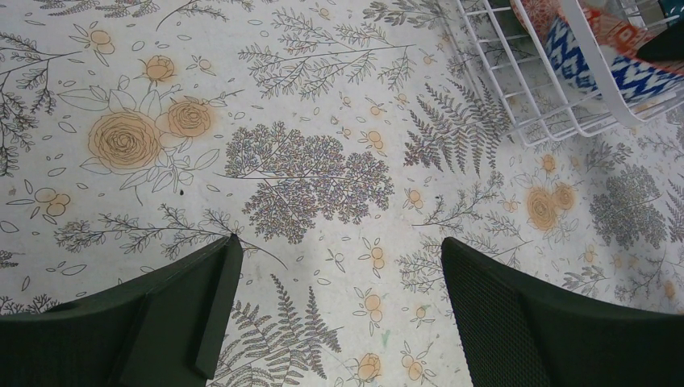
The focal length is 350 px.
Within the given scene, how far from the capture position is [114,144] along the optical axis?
0.21 metres

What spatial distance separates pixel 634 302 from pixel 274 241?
0.40 m

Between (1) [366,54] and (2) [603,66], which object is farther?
(1) [366,54]

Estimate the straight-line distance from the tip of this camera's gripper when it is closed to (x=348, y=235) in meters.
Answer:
0.11

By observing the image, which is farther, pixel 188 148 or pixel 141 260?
pixel 188 148

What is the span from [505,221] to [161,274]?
307mm

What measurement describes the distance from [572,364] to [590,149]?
16.98 inches

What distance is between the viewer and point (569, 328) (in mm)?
64

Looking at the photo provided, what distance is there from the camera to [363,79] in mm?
298

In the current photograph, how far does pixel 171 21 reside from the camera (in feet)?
0.80

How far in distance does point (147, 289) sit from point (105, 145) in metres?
0.17

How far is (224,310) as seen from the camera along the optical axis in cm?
12.8

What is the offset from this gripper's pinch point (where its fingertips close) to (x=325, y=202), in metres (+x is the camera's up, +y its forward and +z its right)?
(0.015, 0.110, -0.011)

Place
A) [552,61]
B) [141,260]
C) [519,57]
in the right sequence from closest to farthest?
[141,260] → [552,61] → [519,57]

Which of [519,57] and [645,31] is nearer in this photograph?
[645,31]

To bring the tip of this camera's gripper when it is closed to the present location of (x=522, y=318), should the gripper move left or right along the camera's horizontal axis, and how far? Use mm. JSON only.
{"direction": "right", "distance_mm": 44}

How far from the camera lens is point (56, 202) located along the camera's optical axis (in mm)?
194

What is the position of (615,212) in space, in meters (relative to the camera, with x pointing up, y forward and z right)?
(-0.018, 0.397, 0.315)

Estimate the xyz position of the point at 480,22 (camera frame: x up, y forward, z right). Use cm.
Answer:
(19.2, 37.9, 15.1)

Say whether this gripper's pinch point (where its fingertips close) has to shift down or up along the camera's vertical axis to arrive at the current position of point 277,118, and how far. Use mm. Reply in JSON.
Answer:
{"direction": "up", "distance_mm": 77}

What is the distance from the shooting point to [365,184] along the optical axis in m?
0.28

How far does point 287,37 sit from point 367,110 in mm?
87

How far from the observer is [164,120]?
8.94 inches

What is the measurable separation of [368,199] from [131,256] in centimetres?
16.4

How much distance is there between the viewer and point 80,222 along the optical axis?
196 mm

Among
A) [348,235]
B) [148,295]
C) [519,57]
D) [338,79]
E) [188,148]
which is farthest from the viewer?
[519,57]

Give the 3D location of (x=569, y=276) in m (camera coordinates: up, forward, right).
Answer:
(-0.079, 0.344, 0.226)
